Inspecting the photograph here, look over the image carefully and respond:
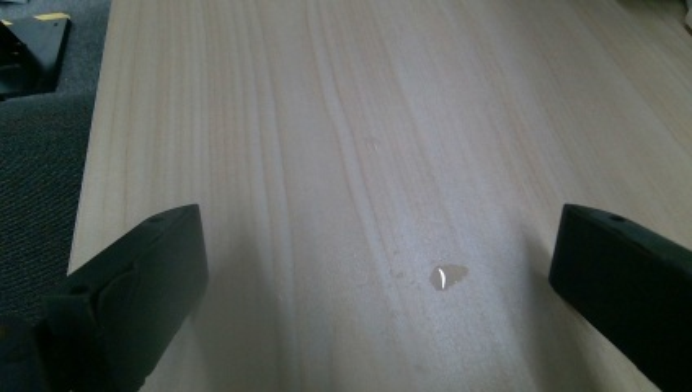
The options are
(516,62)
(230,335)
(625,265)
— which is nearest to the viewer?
(625,265)

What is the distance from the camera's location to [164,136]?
118mm

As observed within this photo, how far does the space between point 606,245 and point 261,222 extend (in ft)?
0.269

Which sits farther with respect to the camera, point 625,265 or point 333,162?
point 333,162

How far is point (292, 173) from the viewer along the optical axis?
11.1 centimetres

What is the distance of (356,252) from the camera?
3.91 inches

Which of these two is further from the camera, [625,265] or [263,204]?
[263,204]

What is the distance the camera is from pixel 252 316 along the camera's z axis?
0.300 feet

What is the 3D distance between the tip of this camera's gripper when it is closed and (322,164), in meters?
0.023

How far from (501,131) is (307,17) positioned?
0.089 metres

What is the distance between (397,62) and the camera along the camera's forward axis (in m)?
0.133

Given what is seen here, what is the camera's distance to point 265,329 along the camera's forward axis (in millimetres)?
90

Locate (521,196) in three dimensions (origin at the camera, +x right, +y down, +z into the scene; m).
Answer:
(0.053, 0.000, 0.107)

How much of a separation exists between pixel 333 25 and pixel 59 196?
160 millimetres

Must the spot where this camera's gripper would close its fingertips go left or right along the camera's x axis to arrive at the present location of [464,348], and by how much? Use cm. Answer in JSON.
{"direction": "right", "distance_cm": 2.1}

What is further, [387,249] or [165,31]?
[165,31]

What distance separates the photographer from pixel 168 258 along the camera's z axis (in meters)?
0.072

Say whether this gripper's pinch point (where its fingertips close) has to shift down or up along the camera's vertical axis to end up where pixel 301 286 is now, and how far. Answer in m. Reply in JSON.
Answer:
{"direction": "down", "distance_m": 0.018}

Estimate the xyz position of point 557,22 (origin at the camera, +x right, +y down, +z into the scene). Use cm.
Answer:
(8.6, -7.1, 14.3)

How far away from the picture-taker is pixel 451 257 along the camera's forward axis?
0.099 m

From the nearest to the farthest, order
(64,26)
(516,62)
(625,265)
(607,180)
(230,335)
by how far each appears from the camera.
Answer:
1. (625,265)
2. (230,335)
3. (607,180)
4. (516,62)
5. (64,26)

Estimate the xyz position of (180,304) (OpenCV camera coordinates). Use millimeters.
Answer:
(-36, 24, 77)

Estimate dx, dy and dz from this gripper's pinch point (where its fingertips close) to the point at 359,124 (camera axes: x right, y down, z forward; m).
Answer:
(-0.004, -0.030, 0.007)

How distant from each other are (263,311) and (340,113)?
0.068m

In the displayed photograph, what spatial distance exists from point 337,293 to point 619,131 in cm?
10.8

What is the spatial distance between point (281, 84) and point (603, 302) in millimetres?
112

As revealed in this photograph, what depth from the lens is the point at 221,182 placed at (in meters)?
0.110
